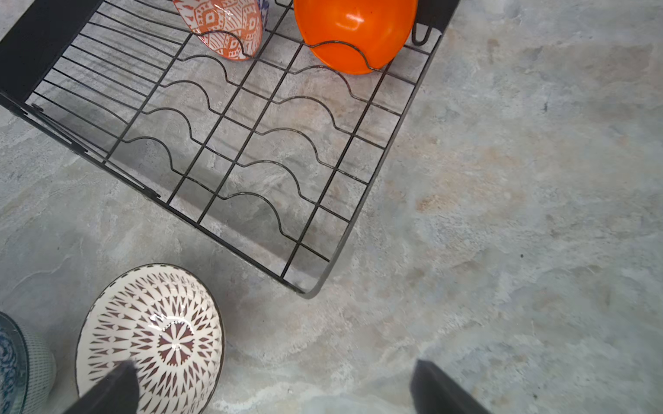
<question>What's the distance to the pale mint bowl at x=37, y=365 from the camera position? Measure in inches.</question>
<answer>7.1</answer>
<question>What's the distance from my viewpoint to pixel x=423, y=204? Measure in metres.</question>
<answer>0.285</answer>
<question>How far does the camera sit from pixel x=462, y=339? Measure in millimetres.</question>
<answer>253</answer>
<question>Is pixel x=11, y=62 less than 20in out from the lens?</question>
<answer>yes</answer>
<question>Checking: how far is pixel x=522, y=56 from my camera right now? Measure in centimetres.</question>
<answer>33.4</answer>
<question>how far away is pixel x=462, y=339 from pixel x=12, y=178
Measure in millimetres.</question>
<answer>496</answer>
